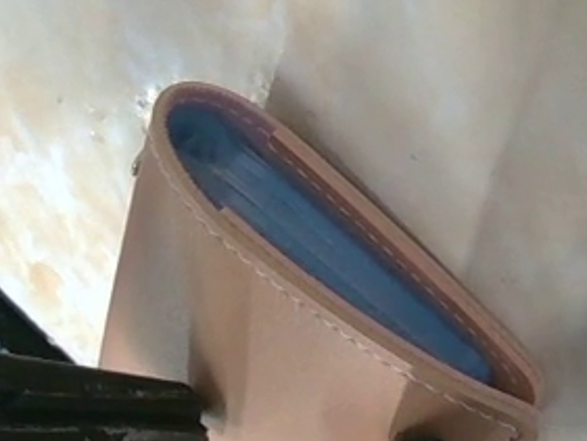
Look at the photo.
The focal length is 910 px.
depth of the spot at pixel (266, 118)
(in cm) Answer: It's 14.3 cm away.
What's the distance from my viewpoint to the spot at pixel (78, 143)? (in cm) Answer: 21.1 cm, roughly.
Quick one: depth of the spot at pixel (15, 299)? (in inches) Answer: The spot at pixel (15, 299) sits about 11.8 in away.
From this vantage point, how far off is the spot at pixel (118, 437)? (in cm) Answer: Somewhere near 14.5 cm.
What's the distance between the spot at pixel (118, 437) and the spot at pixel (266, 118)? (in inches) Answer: My estimate is 2.2 in.
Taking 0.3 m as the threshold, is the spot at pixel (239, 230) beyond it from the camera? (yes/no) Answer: No
